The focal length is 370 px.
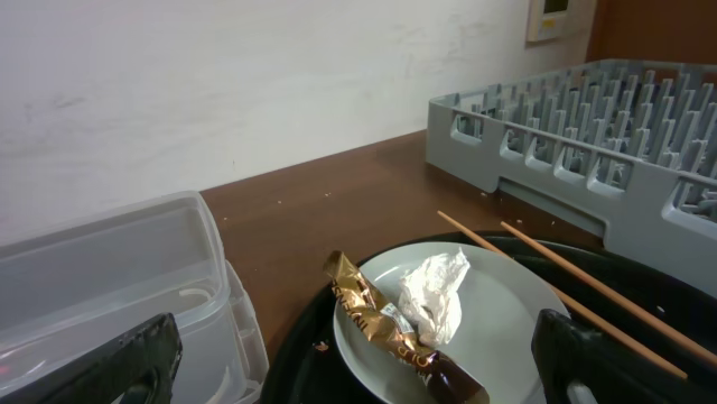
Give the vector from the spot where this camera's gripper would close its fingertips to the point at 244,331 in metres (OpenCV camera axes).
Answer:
(-0.100, 0.080, 0.225)

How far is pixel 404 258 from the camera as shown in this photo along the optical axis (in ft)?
1.222

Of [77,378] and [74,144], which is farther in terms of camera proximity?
[74,144]

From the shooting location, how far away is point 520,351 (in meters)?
0.282

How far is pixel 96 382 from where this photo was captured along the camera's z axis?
0.218 ft

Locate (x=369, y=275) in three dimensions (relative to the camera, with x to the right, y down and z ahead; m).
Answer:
(0.009, 0.070, 0.352)

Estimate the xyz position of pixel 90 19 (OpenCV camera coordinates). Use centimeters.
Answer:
(-34.1, -23.2, 45.6)

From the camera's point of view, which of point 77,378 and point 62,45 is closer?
point 77,378

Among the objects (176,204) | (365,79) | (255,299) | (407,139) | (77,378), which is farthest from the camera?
(407,139)

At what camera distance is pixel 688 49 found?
2.474 ft

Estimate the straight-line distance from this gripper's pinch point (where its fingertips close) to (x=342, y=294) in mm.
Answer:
212

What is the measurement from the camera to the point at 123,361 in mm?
73

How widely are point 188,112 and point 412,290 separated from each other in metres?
0.445

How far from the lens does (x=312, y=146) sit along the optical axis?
2.197 feet

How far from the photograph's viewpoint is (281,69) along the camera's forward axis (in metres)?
0.592

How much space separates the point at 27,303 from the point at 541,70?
3.367 feet

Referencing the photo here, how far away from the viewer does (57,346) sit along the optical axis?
32.6cm

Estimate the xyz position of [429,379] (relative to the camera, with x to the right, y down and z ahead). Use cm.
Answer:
(4.6, 11.6, 23.7)

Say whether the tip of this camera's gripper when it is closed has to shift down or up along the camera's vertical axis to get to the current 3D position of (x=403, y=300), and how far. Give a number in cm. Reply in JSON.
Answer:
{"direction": "down", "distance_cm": 4.6}

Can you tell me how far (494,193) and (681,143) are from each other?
0.252 metres

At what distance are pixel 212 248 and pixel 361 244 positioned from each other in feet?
0.672

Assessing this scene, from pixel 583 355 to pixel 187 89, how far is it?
0.587 m

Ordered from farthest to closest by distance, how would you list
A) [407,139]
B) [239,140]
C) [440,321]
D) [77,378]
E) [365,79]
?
[407,139] > [365,79] > [239,140] > [440,321] > [77,378]

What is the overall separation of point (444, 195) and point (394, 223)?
100 millimetres

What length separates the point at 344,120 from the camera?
68.1cm

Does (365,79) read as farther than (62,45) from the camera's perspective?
Yes

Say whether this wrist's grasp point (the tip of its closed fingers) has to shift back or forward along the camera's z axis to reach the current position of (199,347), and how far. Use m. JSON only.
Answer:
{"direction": "forward", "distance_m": 0.120}
